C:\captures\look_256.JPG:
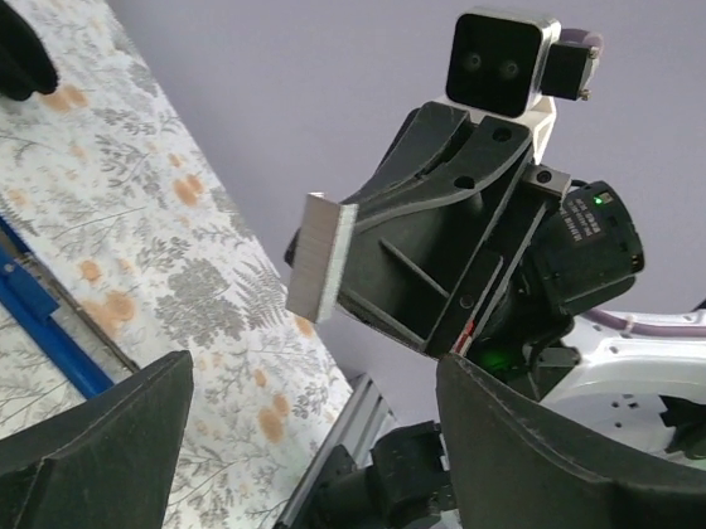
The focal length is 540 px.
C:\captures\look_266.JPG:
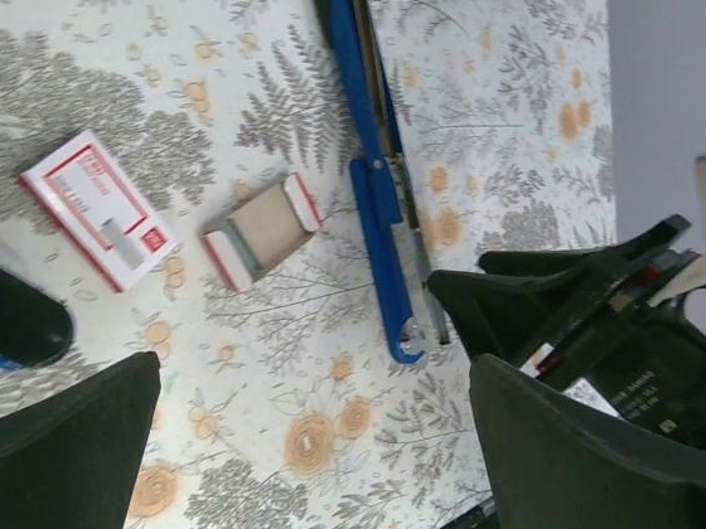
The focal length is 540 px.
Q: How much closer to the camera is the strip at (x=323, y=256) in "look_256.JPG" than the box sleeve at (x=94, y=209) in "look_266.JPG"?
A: 9.5 cm
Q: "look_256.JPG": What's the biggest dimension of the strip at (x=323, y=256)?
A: 3.5 cm
